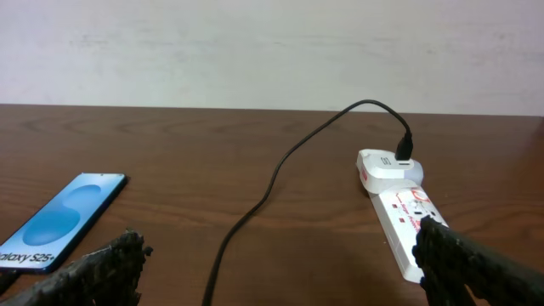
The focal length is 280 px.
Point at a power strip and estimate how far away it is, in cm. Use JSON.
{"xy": [392, 177], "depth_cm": 32.2}
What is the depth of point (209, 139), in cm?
49.7
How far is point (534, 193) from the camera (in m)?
0.376
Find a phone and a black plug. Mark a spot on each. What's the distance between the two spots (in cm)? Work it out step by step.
Phone: at (36, 249), depth ≈ 28.2 cm
Black plug: at (405, 147), depth ≈ 32.9 cm
Gap across the image ≈ 41.5 cm
Depth gap = 32.9 - 28.2 = 4.7 cm
Distance = √(gap across the image² + depth gap²) = √(41.5² + 4.7²) = 41.8 cm
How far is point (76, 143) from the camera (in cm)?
48.2
